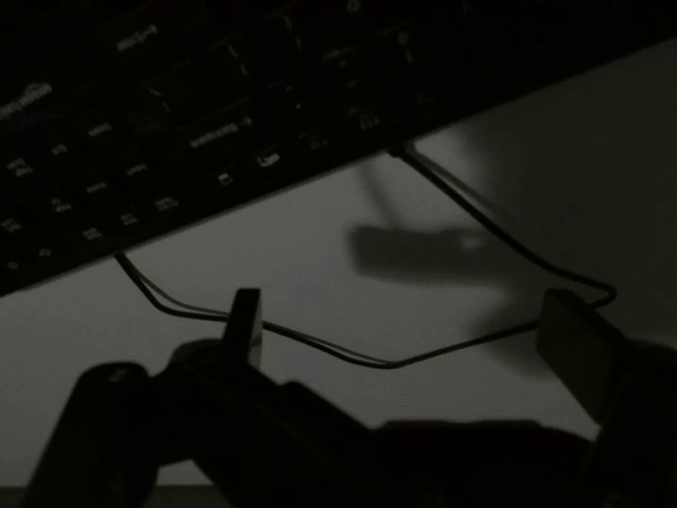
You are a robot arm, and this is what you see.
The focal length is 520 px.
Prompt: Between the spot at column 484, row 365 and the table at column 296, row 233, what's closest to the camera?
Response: the table at column 296, row 233

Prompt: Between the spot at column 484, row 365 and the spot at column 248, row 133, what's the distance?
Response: 21.2 cm

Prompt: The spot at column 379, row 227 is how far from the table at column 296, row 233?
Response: 3.7 cm

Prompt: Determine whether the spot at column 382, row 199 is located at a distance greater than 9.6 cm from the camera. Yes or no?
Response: yes

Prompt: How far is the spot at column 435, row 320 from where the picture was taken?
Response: 28.5 cm

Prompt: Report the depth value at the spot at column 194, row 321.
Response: 28.1 cm

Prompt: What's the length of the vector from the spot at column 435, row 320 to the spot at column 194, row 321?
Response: 13.2 cm

